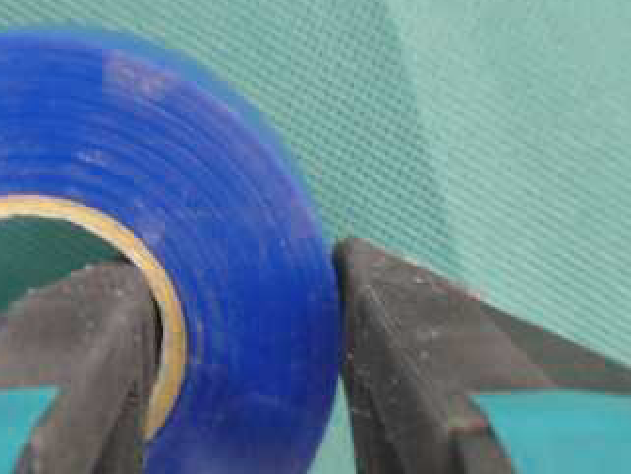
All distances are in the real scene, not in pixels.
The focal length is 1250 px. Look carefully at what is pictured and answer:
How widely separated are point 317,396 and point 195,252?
0.074 feet

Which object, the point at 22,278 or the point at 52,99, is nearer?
the point at 52,99

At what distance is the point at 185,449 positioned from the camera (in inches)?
5.93

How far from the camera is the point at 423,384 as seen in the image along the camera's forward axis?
4.41 inches

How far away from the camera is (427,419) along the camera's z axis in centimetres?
10.7

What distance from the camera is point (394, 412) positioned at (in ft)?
0.394

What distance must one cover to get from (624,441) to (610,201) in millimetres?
91

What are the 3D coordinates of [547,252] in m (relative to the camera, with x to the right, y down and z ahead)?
(0.033, 0.002, 0.184)

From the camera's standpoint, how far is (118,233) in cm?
14.4

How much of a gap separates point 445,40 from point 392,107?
12 mm

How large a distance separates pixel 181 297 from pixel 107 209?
1.4cm

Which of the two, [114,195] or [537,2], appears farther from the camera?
[537,2]

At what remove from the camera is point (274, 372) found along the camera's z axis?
0.148 meters

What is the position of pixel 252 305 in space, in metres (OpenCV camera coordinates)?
(-0.007, 0.008, 0.146)

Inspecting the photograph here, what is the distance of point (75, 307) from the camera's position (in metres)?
0.133

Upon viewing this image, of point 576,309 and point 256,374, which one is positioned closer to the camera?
point 256,374

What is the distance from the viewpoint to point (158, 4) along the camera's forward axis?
17.7cm
